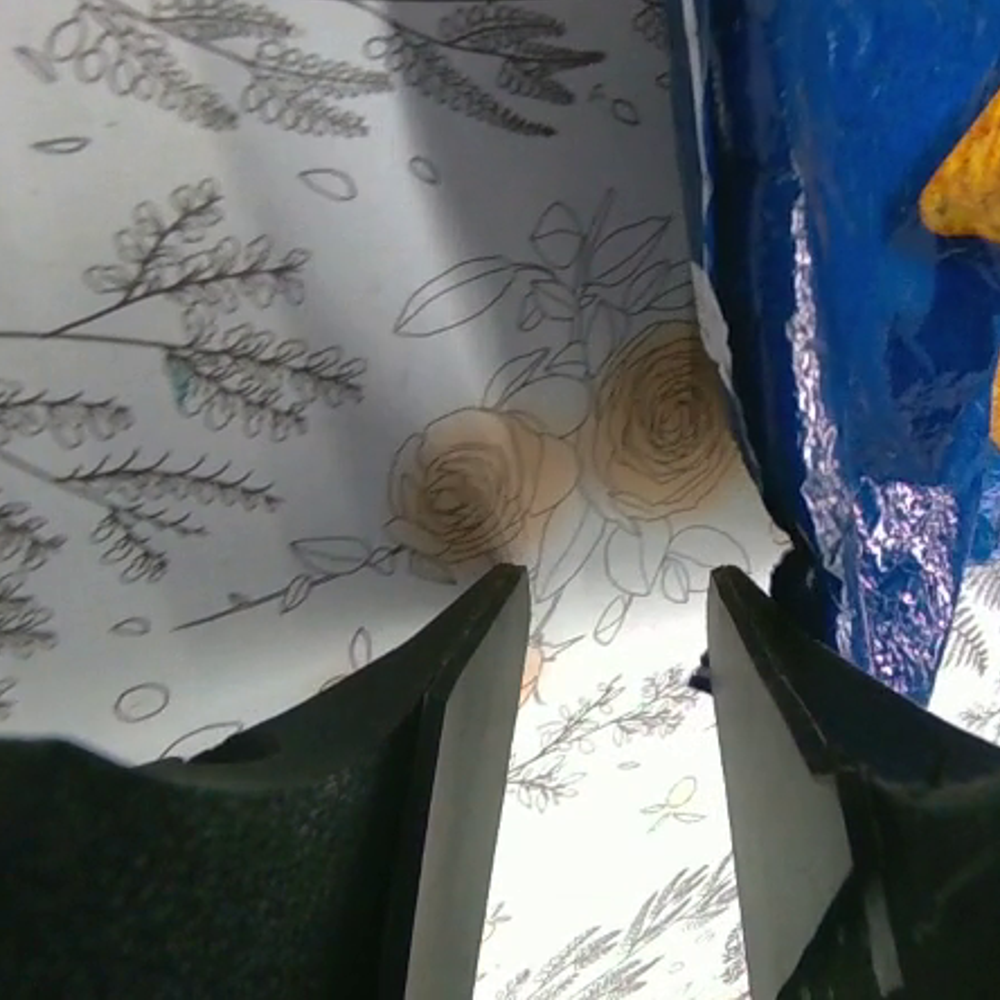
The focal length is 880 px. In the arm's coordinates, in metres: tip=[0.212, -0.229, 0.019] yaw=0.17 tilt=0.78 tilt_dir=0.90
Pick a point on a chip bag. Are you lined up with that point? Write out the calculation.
Chip bag: pixel (980, 143)
Spot straight below the gripper: (576, 556)
Error right in the picture: about 0.061 m
Error up in the picture: about 0.070 m
Picture right, in the arm's axes = (cos(yaw), sin(yaw)) = (cos(0.17), sin(0.17)) = (0.986, 0.169)
Picture up, in the arm's axes = (-sin(yaw), cos(yaw)) = (-0.169, 0.986)
Move = error right * picture right + error up * picture up = 0.061 * (0.986, 0.169) + 0.070 * (-0.169, 0.986) = (0.048, 0.079) m
New position = tip + move = (0.212, -0.229) + (0.048, 0.079) = (0.260, -0.150) m
Distance to move = sqrt(0.048^2 + 0.079^2) = 0.092 m
Lined up (within 0.02 m)? 0.092 >= 0.02, so no
